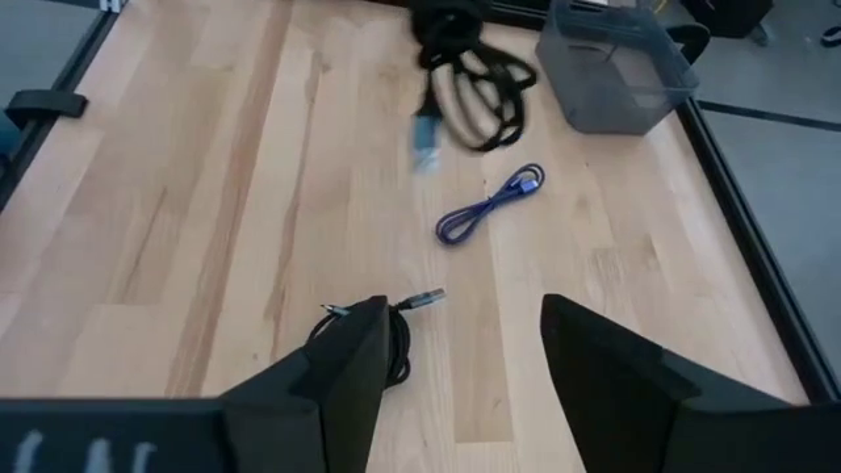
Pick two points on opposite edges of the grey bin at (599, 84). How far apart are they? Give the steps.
Actual span ≈ 18.2 cm
Opposite edges: (540, 63), (695, 76)
Apparent span = √((695 - 540)² + (76 - 63)²) = 156 px
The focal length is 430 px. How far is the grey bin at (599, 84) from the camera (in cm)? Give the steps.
Depth = focal length · actual span / apparent span = 430 · 18.2 / 156 = 50.2 cm
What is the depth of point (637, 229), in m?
0.459
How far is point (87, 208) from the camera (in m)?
0.352
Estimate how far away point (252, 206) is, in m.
0.383
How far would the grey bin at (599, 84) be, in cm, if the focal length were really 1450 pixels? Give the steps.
Depth = focal length · actual span / apparent span = 1450 · 18.2 / 156 = 169.2 cm
